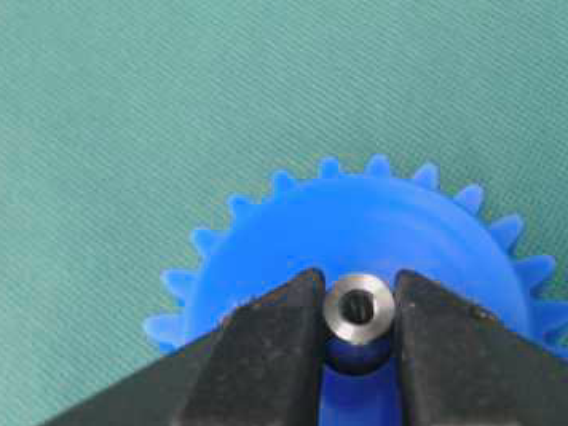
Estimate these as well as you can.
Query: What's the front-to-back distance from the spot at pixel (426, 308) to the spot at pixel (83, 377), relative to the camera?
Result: 0.086 m.
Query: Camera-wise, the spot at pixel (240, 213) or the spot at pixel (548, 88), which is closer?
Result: The spot at pixel (240, 213).
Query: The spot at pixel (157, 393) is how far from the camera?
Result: 0.104 m.
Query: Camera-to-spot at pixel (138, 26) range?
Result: 0.248 m.
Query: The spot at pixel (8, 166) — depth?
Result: 0.237 m.
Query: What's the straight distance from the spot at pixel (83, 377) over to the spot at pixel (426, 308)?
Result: 0.107 m.
